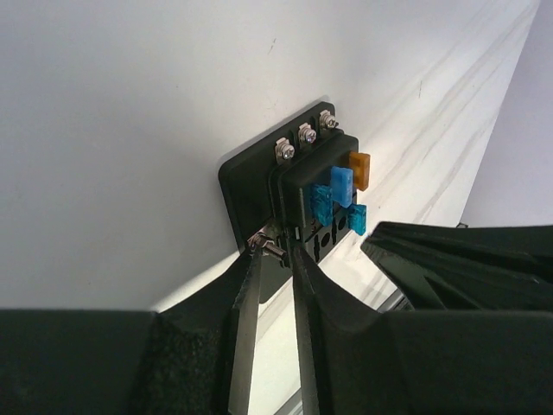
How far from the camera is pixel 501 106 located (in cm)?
53.3

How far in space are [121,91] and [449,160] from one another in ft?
1.275

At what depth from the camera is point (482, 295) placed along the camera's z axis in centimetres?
11.9

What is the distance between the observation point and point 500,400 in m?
0.028

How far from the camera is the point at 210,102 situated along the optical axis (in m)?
0.115

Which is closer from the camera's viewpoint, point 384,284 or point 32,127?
point 32,127

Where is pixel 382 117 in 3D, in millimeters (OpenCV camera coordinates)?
(69, -60, 219)

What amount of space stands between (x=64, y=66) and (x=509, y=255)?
151mm

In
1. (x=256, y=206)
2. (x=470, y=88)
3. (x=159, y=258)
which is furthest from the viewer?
(x=470, y=88)

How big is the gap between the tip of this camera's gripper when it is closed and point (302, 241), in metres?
0.021

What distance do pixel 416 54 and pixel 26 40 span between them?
221 millimetres

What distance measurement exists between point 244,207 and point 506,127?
571 mm

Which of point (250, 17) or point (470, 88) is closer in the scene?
point (250, 17)

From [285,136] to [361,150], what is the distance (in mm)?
85

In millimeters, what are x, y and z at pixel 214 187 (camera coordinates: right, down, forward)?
(-24, -8, 131)

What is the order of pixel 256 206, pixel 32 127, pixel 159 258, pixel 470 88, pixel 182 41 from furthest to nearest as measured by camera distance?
pixel 470 88 > pixel 256 206 > pixel 159 258 > pixel 182 41 > pixel 32 127

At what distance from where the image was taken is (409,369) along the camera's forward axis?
0.124ft

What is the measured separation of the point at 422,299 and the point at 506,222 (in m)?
0.569

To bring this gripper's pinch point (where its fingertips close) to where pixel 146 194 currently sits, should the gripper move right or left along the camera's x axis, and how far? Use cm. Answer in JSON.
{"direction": "left", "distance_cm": 3.6}

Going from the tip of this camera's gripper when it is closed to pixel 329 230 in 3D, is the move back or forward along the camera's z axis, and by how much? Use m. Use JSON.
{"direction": "forward", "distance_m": 0.021}

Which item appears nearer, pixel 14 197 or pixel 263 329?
pixel 14 197

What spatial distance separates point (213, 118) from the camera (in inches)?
4.67

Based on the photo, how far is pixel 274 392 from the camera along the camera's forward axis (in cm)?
25.0

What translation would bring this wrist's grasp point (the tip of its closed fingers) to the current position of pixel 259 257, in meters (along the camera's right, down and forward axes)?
(-0.001, 0.004, 0.002)

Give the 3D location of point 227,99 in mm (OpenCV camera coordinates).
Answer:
(-17, -39, 120)

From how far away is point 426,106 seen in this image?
0.892 ft

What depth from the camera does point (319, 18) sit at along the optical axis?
0.139 metres
